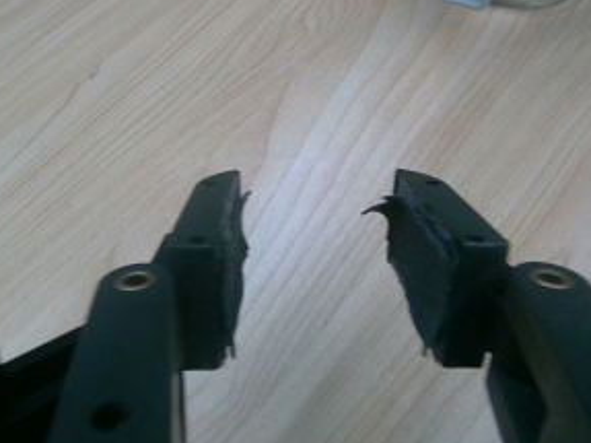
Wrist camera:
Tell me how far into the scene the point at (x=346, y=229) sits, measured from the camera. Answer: approximately 6.6 inches
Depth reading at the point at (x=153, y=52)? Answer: approximately 9.3 inches
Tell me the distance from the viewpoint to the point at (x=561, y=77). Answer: approximately 7.6 inches
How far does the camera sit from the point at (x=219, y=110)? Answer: approximately 8.2 inches
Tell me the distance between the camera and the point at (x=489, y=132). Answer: approximately 7.2 inches
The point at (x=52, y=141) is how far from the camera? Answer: approximately 8.3 inches
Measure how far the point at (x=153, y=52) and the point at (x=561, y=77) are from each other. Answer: approximately 7.8 inches
